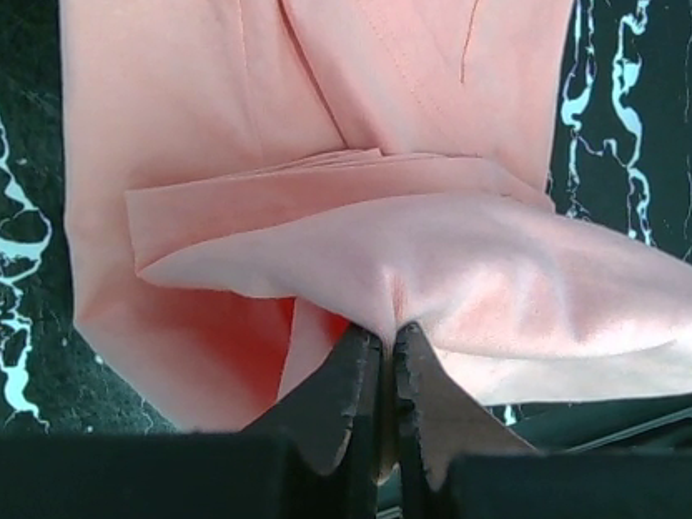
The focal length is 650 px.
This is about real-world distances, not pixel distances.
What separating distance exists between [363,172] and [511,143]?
9.3 centimetres

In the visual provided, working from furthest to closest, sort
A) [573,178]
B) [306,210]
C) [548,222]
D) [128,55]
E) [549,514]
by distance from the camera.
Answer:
[573,178], [306,210], [128,55], [548,222], [549,514]

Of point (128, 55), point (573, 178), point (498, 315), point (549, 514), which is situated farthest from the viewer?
point (573, 178)

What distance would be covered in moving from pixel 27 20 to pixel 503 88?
21.4 cm

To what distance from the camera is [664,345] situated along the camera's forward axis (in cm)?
20.5

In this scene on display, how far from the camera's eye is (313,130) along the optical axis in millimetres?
289

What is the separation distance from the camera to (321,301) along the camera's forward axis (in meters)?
0.14

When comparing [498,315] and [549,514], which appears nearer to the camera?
[549,514]

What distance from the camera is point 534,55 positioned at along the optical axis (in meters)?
0.33

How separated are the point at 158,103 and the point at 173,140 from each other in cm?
1.5

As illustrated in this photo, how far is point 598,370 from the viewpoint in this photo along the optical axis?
8.07 inches

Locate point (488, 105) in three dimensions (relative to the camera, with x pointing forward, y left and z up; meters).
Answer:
(0.324, -0.072, 0.078)

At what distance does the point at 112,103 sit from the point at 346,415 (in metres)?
0.21

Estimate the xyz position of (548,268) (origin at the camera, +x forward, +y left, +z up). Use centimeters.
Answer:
(17.9, -5.7, -0.3)

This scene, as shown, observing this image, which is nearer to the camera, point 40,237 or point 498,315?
point 498,315

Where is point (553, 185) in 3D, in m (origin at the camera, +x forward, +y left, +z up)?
(0.358, -0.117, 0.042)

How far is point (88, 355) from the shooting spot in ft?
0.90

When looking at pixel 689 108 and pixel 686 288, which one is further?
pixel 689 108

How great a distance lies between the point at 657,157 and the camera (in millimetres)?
388

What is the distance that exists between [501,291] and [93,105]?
0.18 meters

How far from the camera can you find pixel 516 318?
163 millimetres

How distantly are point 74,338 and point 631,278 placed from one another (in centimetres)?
21.3

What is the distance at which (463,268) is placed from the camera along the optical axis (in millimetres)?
152
